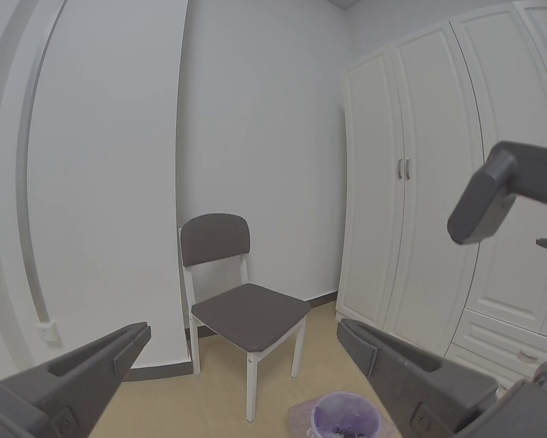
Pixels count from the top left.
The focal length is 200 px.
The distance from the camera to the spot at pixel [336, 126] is 152.4 centimeters.
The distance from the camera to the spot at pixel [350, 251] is 132.3 centimeters.
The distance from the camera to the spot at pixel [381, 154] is 108.6 centimeters.
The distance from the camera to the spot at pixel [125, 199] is 63.5 centimeters.
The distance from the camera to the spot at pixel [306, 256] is 147.6 centimeters.
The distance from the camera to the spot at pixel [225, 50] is 102.2 centimeters.
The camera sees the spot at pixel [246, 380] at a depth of 82.4 centimeters.
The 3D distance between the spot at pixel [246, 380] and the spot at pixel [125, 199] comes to 99.4 centimeters.
